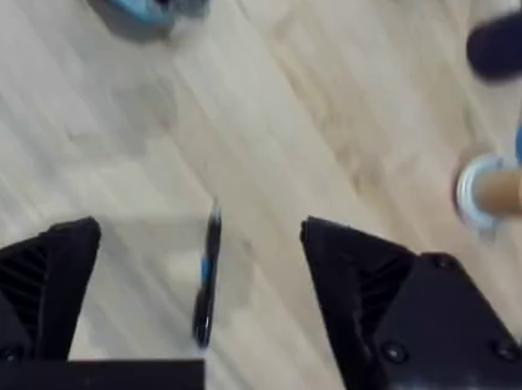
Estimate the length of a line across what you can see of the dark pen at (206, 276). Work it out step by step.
Physical span ≈ 13.8 cm
Opposite edges: (200, 346), (214, 204)
Apparent span = √((214 - 200)² + (346 - 204)²) = 143 px
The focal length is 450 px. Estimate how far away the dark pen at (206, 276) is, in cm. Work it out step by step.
Depth = focal length × physical span / apparent span = 450 × 13.8 / 143 = 43.4 cm
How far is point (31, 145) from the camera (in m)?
0.394
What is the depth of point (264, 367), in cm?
45.4
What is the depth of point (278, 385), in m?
0.458
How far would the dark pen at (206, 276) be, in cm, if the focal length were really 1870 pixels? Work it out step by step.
Depth = focal length × physical span / apparent span = 1870 × 13.8 / 143 = 180.5 cm
